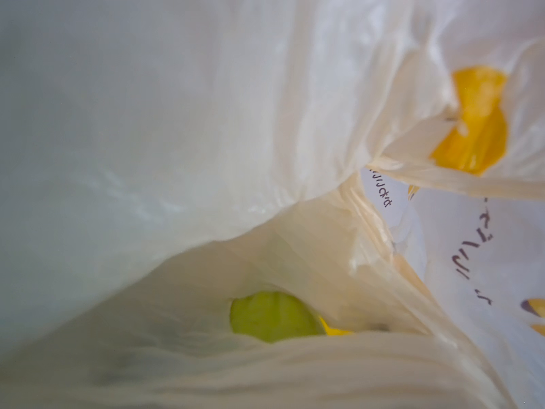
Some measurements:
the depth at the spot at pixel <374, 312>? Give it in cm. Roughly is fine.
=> Approximately 9 centimetres.
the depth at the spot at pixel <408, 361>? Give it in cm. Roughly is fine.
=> Approximately 7 centimetres.
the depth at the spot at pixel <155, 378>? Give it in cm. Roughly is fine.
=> Approximately 7 centimetres.
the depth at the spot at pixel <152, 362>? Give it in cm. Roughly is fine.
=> Approximately 7 centimetres.
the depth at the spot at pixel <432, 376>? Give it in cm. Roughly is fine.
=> Approximately 7 centimetres.
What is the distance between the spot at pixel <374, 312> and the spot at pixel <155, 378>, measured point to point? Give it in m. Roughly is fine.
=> Approximately 0.08 metres.
